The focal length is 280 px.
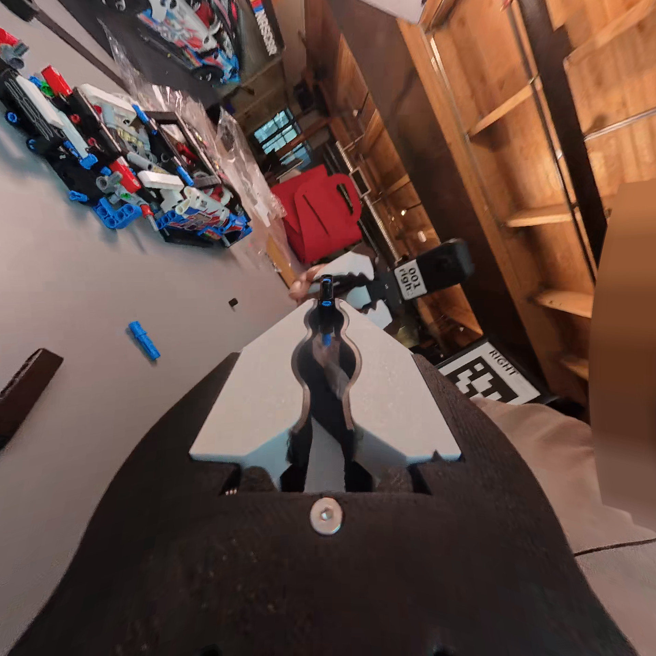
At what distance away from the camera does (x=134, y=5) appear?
1.237 feet

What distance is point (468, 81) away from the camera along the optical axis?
10.943 feet

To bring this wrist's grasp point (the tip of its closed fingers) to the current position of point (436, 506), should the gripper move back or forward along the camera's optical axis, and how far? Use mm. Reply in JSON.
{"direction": "back", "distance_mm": 101}

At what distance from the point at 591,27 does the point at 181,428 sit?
144.67 inches

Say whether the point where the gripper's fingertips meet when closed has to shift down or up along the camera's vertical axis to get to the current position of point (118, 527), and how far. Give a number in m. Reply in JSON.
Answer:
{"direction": "down", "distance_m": 0.052}

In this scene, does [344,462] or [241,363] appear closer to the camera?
[241,363]

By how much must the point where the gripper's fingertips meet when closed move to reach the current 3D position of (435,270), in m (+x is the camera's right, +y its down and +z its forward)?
(0.116, -0.048, 0.142)

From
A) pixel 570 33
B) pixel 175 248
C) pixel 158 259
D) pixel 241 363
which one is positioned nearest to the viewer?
pixel 241 363

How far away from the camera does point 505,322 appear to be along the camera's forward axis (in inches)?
170.22

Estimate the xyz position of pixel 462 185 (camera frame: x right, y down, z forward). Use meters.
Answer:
(1.802, -1.907, 3.679)

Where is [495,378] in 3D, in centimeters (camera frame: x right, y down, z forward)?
(48.3, 14.7, 79.6)

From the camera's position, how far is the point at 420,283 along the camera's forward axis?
312 millimetres

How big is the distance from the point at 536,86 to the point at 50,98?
10.884ft

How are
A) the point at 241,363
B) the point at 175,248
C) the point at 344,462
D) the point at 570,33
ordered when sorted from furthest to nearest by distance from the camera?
the point at 570,33 → the point at 344,462 → the point at 175,248 → the point at 241,363

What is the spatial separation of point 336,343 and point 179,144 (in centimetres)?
28.5

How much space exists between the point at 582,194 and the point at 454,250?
3.147m

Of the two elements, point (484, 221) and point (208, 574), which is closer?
point (208, 574)

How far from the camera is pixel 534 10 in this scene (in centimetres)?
197.4

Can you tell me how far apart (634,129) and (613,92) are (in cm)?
33.6

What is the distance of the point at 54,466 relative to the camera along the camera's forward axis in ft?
0.307

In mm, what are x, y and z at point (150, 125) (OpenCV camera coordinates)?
(-150, -171, 232)

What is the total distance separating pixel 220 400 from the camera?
3.07 inches

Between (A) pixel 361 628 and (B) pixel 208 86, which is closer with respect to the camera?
(A) pixel 361 628

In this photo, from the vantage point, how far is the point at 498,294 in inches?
163.62

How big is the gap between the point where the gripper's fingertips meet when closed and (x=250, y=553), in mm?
120

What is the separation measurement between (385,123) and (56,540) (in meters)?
4.424

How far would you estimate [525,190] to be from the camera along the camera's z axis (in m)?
3.460
